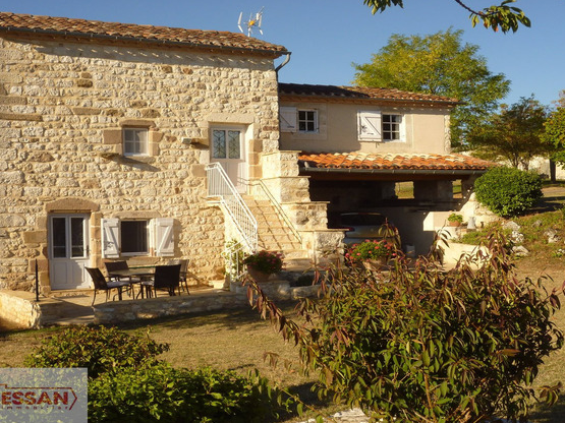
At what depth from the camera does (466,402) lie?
3.73 meters

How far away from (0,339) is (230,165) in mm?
7303

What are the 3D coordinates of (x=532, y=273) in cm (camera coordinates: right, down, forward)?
(536, 132, 1472)

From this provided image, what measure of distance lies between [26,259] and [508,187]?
1178 centimetres

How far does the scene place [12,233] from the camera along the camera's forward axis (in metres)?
14.3

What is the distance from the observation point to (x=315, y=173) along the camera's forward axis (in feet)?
58.4

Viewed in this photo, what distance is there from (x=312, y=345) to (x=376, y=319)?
15.7 inches

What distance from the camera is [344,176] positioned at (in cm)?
1836

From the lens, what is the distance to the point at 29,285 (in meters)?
14.4

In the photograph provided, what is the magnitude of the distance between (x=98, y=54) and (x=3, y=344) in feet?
23.8

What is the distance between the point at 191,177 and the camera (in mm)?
15908

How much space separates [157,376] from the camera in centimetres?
512

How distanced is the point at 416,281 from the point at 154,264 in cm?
1184

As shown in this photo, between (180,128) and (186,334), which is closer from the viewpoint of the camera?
(186,334)

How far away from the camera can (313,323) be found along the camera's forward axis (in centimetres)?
429

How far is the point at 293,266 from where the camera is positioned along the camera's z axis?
14201 mm

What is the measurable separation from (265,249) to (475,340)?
33.8 ft

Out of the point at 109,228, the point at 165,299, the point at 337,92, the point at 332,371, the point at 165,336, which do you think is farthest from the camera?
the point at 337,92

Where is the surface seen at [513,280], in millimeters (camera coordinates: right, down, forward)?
(1357, 404, 4048)

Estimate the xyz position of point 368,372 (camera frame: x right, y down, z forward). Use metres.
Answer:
(0.49, 0.92, 3.97)

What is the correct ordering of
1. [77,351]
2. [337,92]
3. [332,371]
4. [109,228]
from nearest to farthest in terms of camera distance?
[332,371], [77,351], [109,228], [337,92]

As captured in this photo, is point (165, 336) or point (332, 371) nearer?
point (332, 371)

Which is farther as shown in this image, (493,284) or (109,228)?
(109,228)
